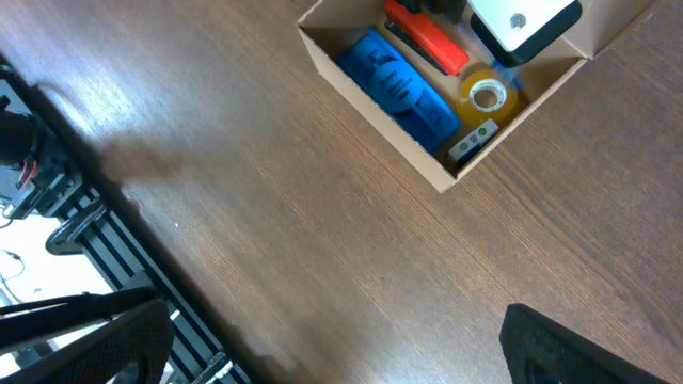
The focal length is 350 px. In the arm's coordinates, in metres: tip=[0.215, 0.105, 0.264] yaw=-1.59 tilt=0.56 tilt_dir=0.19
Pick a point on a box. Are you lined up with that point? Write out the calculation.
Box: pixel (333, 26)
Going straight down, the gripper lands at: (373, 253)
Error right in the image ~ -0.034 m
Error up in the image ~ 0.223 m
Image right, in the arm's axes = (cos(yaw), sin(yaw)) = (cos(-1.59), sin(-1.59)) = (-0.019, -1.000)
Image up, in the arm's axes = (-sin(yaw), cos(yaw)) = (1.000, -0.019)
Move = error right * image right + error up * image up = -0.034 * (-0.019, -1.000) + 0.223 * (1.000, -0.019) = (0.224, 0.030) m
Target = tip + move = (0.215, 0.105) + (0.224, 0.030) = (0.439, 0.135) m
Distance to move = sqrt(0.224**2 + 0.030**2) = 0.226 m
Lined up (within 0.02 m)? 0.226 >= 0.02, so no
